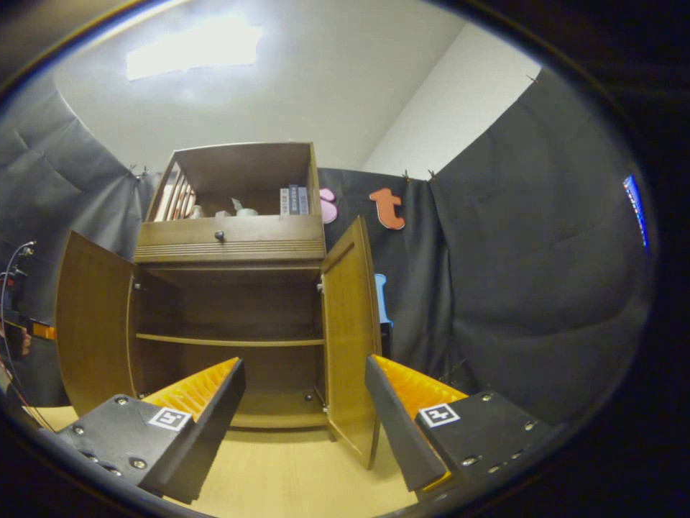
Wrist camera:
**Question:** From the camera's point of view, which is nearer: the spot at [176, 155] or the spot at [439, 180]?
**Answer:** the spot at [176, 155]

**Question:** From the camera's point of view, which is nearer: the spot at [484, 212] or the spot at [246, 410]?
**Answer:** the spot at [246, 410]

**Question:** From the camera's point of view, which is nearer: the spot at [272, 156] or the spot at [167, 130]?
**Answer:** the spot at [272, 156]

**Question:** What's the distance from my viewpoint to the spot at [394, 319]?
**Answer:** 104.6 centimetres

